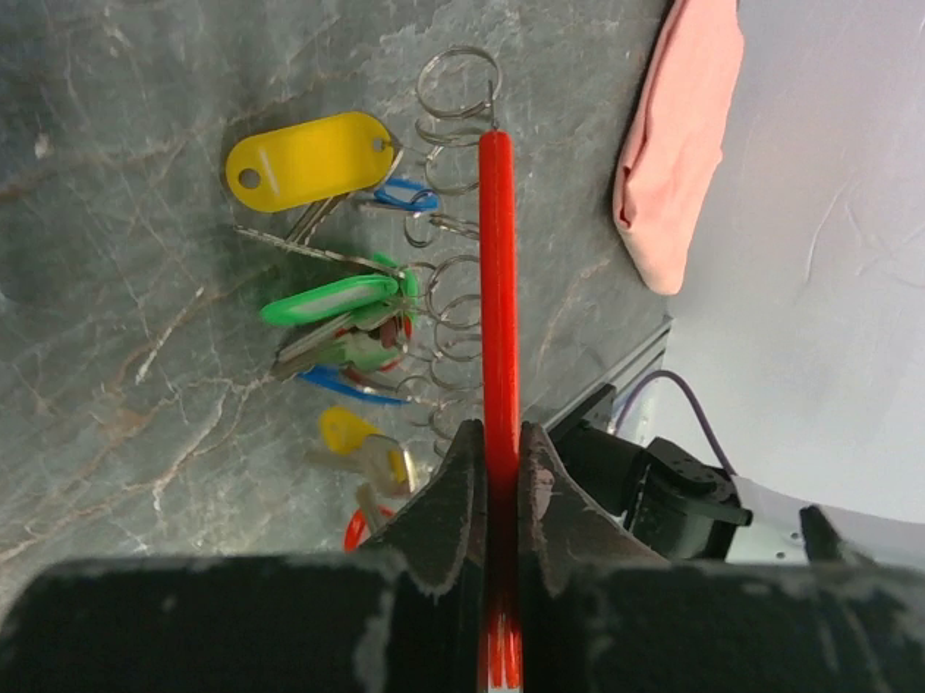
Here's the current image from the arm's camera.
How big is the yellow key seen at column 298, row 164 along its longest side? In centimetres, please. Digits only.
4.9

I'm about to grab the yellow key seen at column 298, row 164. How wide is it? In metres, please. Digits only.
0.022

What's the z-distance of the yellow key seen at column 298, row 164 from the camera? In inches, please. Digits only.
7.1

